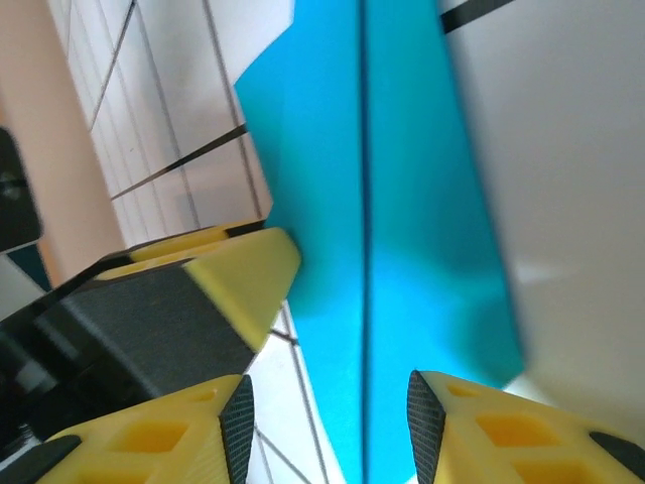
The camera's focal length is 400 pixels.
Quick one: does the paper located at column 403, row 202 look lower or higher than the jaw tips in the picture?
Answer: higher
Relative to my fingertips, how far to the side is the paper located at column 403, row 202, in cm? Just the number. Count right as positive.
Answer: +1.9
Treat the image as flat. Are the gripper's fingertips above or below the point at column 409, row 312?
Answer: below
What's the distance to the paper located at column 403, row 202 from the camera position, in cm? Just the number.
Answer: 10.4
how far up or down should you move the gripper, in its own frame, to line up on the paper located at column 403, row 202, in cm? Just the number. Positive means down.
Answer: -3.6
